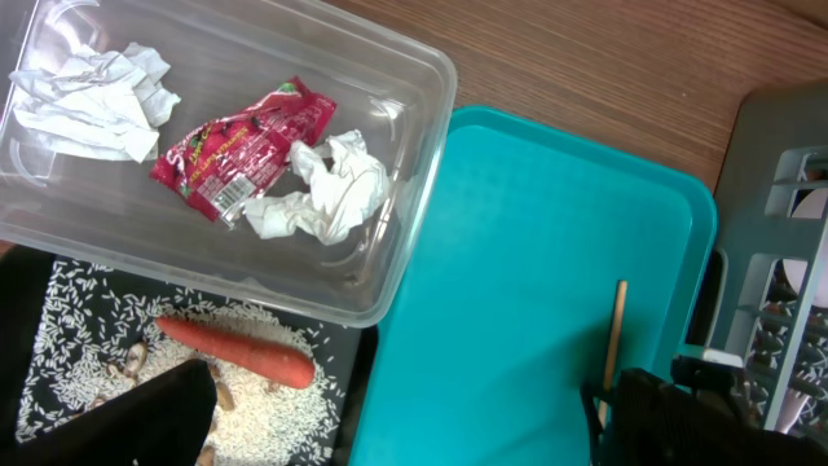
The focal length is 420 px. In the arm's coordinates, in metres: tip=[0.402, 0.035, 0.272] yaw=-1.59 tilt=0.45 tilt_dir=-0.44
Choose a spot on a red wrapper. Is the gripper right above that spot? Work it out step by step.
Red wrapper: pixel (225, 163)
Where the gripper would land: (353, 256)
Offset right in the image ≈ -0.097 m
Offset up in the image ≈ 0.075 m
Image right, in the arm's axes = (cos(yaw), sin(yaw)) = (cos(-1.59), sin(-1.59)) = (-0.019, -1.000)
Image up, in the arm's axes = (-sin(yaw), cos(yaw)) = (1.000, -0.019)
Move = offset right × image right + offset up × image up = -0.097 × (-0.019, -1.000) + 0.075 × (1.000, -0.019) = (0.077, 0.096) m
Target = tip + move = (0.402, 0.035) + (0.077, 0.096) = (0.479, 0.131) m
Length of the move = √(0.077² + 0.096²) = 0.123 m
Lined up (within 0.02 m)? 0.123 ≥ 0.02, so no
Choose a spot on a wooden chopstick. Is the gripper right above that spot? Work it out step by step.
Wooden chopstick: pixel (622, 284)
Where the gripper would land: (353, 256)
Offset right in the image ≈ 0.264 m
Offset up in the image ≈ -0.030 m
Image right, in the arm's axes = (cos(yaw), sin(yaw)) = (cos(-1.59), sin(-1.59)) = (-0.019, -1.000)
Image up, in the arm's axes = (-sin(yaw), cos(yaw)) = (1.000, -0.019)
Move = offset right × image right + offset up × image up = 0.264 × (-0.019, -1.000) + (-0.030) × (1.000, -0.019) = (-0.035, -0.263) m
Target = tip + move = (0.402, 0.035) + (-0.035, -0.263) = (0.367, -0.228) m
Length of the move = √((-0.035)² + (-0.263)²) = 0.265 m
Lined up (within 0.02 m)? 0.265 ≥ 0.02, so no
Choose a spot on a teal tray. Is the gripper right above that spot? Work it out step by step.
Teal tray: pixel (562, 218)
Where the gripper would land: (353, 256)
Offset right in the image ≈ 0.196 m
Offset up in the image ≈ 0.035 m
Image right, in the arm's axes = (cos(yaw), sin(yaw)) = (cos(-1.59), sin(-1.59)) = (-0.019, -1.000)
Image up, in the arm's axes = (-sin(yaw), cos(yaw)) = (1.000, -0.019)
Move = offset right × image right + offset up × image up = 0.196 × (-0.019, -1.000) + 0.035 × (1.000, -0.019) = (0.031, -0.197) m
Target = tip + move = (0.402, 0.035) + (0.031, -0.197) = (0.433, -0.162) m
Length of the move = √(0.031² + (-0.197)²) = 0.199 m
Lined up (within 0.02 m)? 0.199 ≥ 0.02, so no
